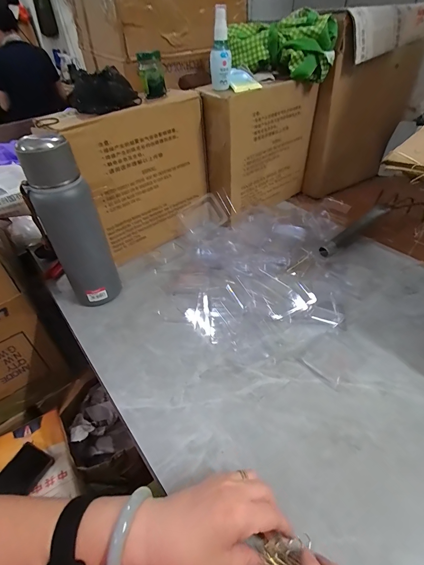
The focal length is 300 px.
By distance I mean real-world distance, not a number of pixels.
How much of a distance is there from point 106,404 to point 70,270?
0.400 m

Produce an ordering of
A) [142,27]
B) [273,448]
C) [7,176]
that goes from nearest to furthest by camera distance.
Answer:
[273,448]
[7,176]
[142,27]

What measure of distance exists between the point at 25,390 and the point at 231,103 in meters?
0.792

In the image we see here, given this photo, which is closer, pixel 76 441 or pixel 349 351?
pixel 349 351

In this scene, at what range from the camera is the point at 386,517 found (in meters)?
0.308

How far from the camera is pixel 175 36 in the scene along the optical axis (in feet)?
2.318

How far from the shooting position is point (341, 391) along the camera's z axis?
406mm

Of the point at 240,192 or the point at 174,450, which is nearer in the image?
the point at 174,450

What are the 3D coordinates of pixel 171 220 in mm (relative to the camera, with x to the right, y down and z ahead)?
(-91, -138, 684)

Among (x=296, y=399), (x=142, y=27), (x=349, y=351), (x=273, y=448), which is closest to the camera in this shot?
(x=273, y=448)

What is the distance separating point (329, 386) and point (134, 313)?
33.4 cm

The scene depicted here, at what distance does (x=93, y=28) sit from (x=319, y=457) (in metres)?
1.112

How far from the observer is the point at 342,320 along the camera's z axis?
0.505 meters

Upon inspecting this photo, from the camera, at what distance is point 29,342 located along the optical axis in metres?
0.684

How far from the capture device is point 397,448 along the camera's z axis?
35.0cm

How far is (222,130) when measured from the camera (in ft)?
1.973

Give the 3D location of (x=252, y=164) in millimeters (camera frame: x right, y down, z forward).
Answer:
(89, -262, 682)

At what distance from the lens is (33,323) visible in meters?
0.669

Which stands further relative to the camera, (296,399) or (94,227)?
(94,227)

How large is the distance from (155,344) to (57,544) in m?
0.264

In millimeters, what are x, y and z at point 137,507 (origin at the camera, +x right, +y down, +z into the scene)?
(-65, 195, 261)

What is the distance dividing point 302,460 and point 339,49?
30.17 inches

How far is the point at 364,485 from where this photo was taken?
0.327m
